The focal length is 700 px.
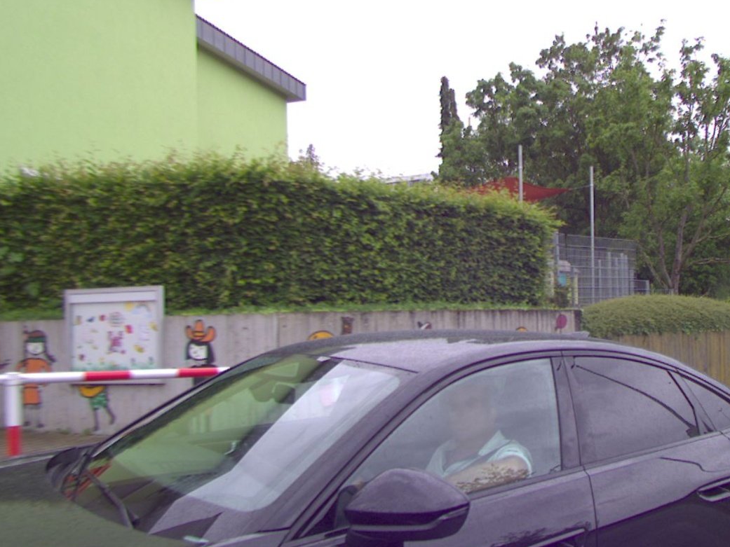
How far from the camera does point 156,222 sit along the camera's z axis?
9.15 metres

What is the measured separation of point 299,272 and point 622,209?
2482 cm

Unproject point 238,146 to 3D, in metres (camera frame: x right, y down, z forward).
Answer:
(-1.51, -1.49, 9.02)

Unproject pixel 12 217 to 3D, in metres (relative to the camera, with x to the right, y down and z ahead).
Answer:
(-4.59, -0.69, 10.13)

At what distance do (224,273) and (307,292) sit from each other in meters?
1.06

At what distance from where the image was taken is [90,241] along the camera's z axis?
31.3 feet

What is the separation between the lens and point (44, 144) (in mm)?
16021

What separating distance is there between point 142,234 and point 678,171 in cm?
2337

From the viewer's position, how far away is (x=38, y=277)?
9991 mm

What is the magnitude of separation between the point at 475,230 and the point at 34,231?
5997 millimetres

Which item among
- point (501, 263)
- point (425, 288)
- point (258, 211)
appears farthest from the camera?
point (501, 263)

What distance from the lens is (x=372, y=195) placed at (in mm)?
9637

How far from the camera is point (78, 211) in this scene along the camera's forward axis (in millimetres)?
9591

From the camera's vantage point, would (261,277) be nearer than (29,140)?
Yes

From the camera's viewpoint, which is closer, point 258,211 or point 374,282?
point 258,211

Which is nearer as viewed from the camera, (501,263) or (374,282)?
(374,282)

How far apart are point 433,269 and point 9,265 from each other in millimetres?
5507

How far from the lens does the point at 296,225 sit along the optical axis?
354 inches

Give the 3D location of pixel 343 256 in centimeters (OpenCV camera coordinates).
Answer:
(-25, -21, 944)

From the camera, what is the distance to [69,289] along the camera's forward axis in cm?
871

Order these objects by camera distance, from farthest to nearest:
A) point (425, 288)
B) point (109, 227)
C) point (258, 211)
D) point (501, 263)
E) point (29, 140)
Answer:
1. point (29, 140)
2. point (501, 263)
3. point (425, 288)
4. point (109, 227)
5. point (258, 211)

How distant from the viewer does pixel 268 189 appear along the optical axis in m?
8.76

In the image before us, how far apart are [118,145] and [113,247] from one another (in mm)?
9231
